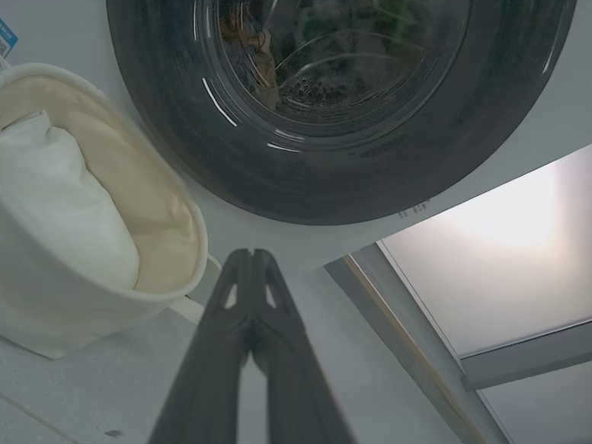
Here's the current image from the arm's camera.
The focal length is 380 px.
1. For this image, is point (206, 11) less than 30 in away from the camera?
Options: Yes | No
Yes
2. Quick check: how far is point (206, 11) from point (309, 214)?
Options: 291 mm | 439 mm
291 mm
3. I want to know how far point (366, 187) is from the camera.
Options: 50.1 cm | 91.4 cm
50.1 cm
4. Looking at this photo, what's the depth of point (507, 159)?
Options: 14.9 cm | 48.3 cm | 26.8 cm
48.3 cm
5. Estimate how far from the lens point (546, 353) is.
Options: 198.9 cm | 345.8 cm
198.9 cm
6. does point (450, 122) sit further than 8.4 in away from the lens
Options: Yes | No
Yes
